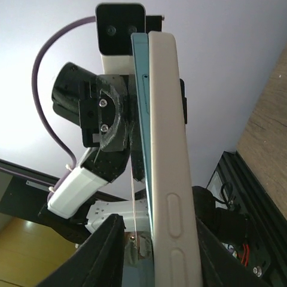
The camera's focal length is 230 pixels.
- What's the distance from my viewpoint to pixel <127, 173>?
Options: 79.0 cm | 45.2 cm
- 79.0 cm
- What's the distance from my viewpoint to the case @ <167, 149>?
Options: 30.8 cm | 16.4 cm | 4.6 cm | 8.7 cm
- 8.7 cm
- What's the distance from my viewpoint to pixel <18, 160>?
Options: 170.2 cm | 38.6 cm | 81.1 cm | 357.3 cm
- 81.1 cm
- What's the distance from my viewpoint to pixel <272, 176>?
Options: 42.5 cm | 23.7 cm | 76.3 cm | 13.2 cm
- 42.5 cm
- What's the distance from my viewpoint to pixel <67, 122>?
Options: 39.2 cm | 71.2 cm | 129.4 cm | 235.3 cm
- 71.2 cm
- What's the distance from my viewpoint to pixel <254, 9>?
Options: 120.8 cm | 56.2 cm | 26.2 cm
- 56.2 cm
